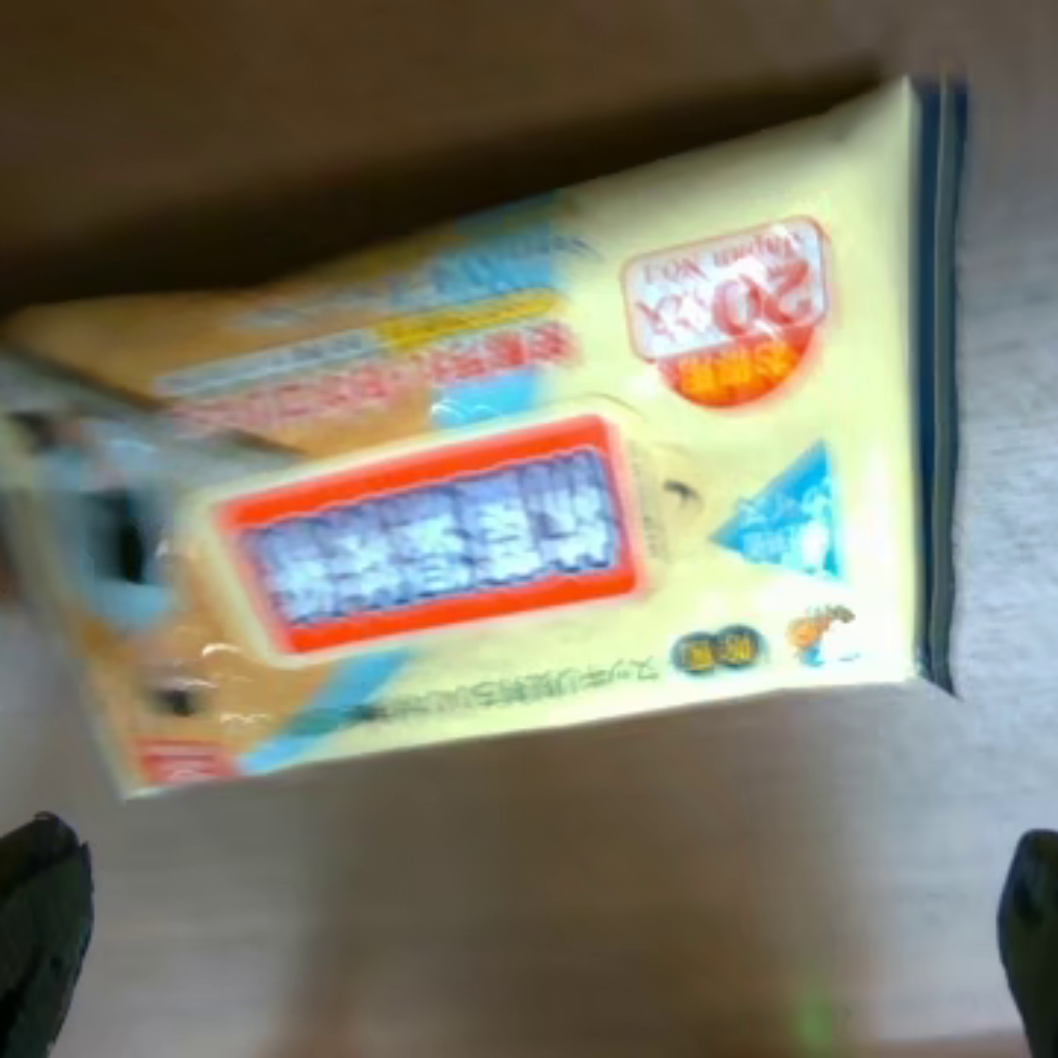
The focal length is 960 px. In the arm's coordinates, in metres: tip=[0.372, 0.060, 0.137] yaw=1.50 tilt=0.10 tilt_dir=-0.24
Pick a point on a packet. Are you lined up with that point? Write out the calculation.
Packet: at (495, 483)
Going straight down, the gripper lands at: (553, 426)
Gap right in the picture ≈ -0.012 m
Gap up in the picture ≈ -0.013 m
Picture right, in the arm's axes = (cos(yaw), sin(yaw)) = (cos(1.50), sin(1.50)) = (0.071, 0.997)
Picture up, in the arm's axes = (-sin(yaw), cos(yaw)) = (-0.997, 0.071)
Move = gap right × picture right + gap up × picture up = -0.012 × (0.071, 0.997) + (-0.013) × (-0.997, 0.071) = (0.012, -0.013) m
New position = tip + move = (0.372, 0.060) + (0.012, -0.013) = (0.384, 0.047) m
Length of the move = √(0.012² + (-0.013)²) = 0.018 m
Lined up (within 0.02 m)? 0.018 < 0.02, so yes
